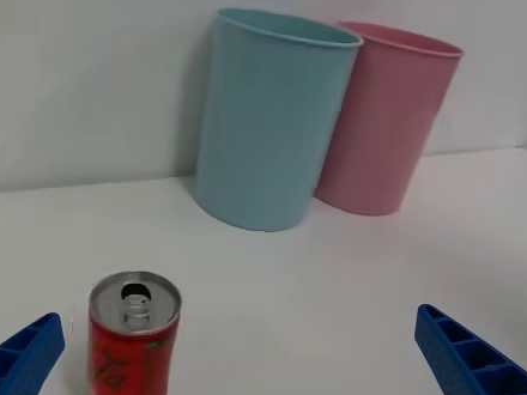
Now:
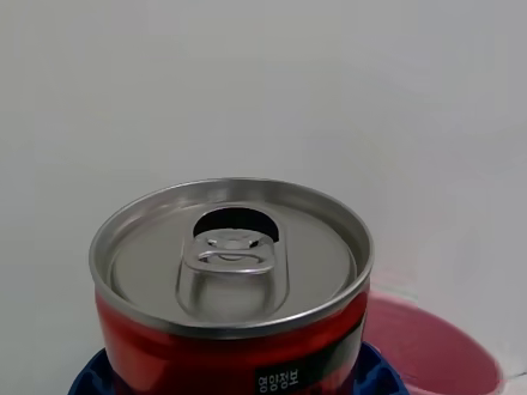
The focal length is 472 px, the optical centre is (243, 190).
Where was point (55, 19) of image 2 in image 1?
out of view
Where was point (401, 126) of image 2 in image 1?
out of view
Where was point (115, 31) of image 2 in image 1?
out of view
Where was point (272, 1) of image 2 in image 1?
out of view
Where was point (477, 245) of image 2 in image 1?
[462, 6]
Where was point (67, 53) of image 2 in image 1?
out of view
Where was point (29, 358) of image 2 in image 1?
[129, 25]
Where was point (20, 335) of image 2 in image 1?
[124, 6]
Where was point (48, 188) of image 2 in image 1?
out of view
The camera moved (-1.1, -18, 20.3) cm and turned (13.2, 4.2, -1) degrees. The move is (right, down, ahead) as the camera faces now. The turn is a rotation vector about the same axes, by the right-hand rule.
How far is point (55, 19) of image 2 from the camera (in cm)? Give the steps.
Same point in image 1: out of view, so can't triangulate
Depth by eye ~ 27.4 cm
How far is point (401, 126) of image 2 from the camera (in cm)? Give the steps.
Same point in image 1: out of view, so can't triangulate
Depth by eye ~ 46.5 cm
